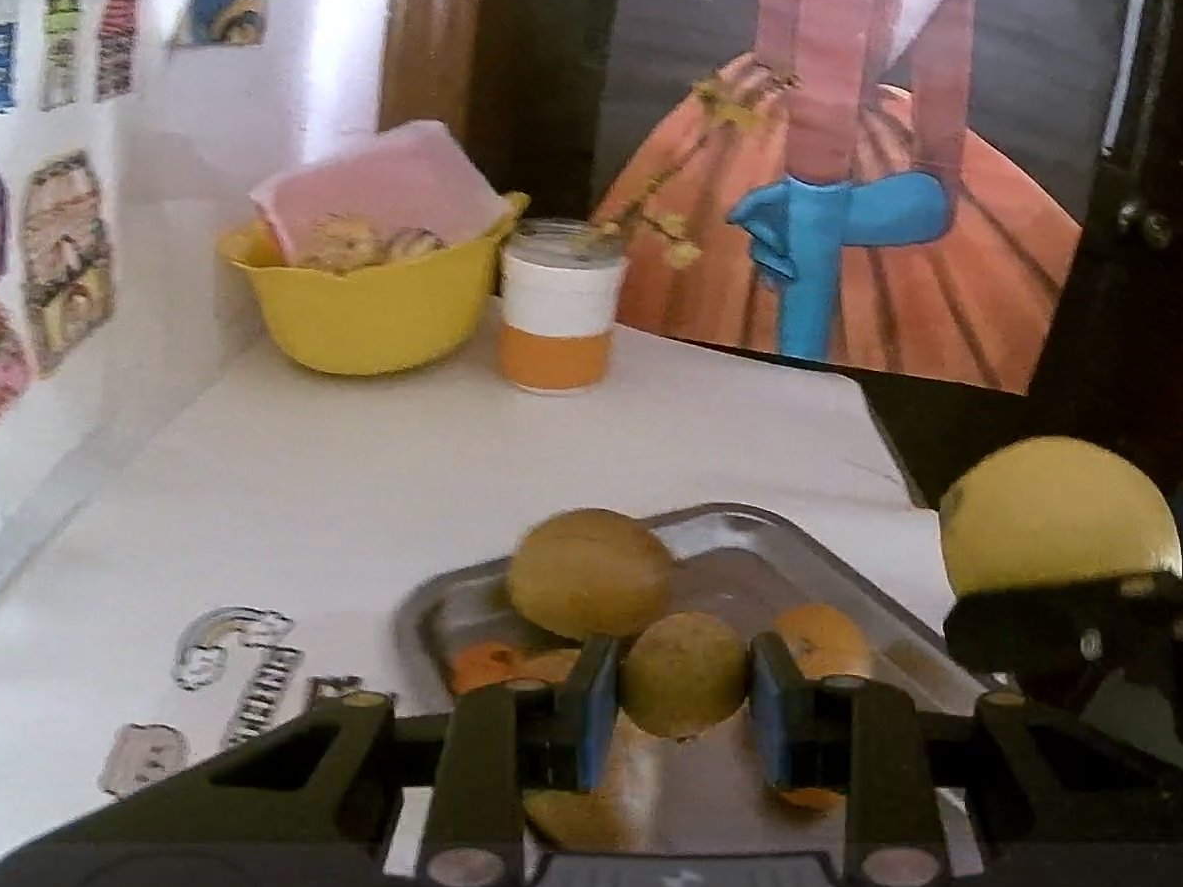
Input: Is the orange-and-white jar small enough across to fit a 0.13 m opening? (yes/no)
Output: yes
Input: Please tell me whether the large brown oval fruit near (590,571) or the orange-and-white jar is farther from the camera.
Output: the orange-and-white jar
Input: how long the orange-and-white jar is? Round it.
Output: about 0.12 m
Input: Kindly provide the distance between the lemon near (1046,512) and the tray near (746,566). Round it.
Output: about 0.22 m
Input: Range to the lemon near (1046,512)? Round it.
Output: about 0.15 m
